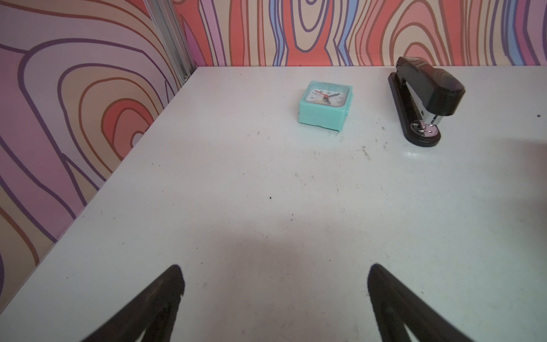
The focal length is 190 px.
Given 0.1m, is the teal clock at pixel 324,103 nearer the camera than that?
Nope

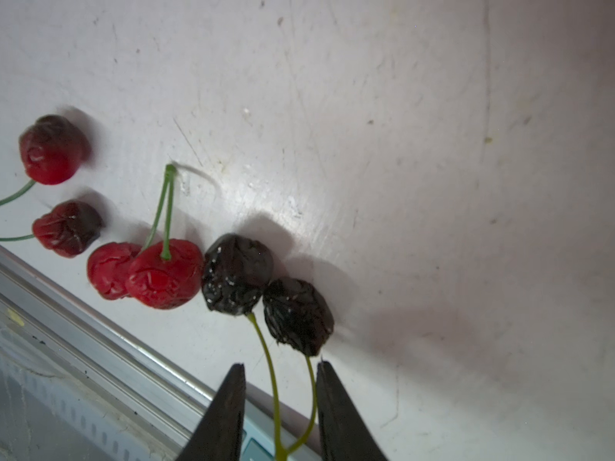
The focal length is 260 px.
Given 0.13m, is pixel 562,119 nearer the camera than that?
Yep

